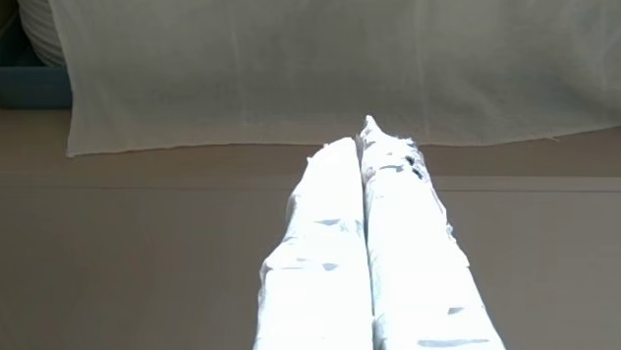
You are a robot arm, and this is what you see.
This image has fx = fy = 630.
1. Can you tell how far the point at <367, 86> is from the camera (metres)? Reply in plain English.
Approximately 0.486 m.
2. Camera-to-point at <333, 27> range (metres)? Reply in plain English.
Looks like 0.471 m.
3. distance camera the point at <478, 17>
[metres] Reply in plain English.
The depth is 0.456 m.
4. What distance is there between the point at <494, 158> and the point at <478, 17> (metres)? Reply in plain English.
It's about 0.104 m.
